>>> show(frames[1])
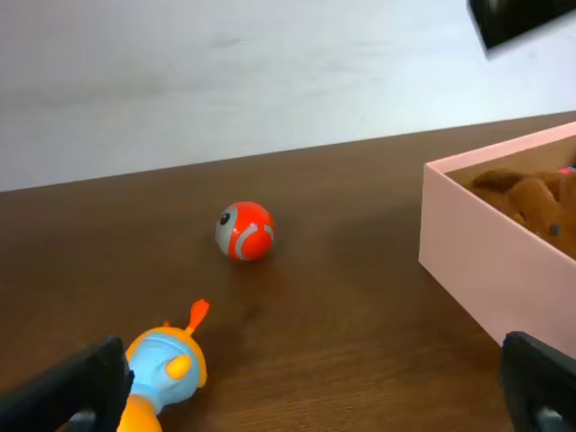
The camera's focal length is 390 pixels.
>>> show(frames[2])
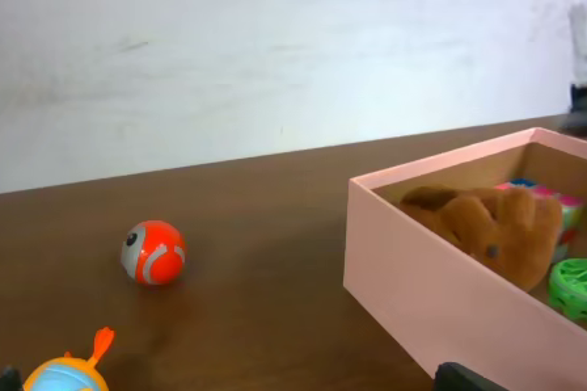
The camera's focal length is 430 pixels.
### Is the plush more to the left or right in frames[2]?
right

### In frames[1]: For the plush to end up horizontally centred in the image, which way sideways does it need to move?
left

